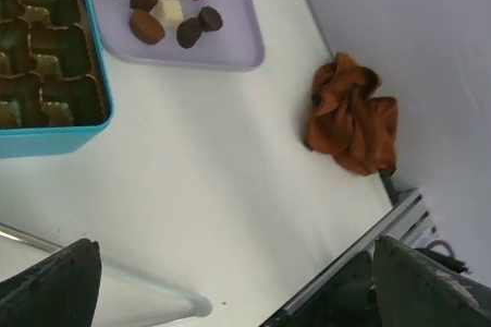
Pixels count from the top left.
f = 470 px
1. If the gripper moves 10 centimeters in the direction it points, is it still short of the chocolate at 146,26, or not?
Yep
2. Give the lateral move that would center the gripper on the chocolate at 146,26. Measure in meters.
left by 0.088
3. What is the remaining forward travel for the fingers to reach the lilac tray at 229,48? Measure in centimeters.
39.3
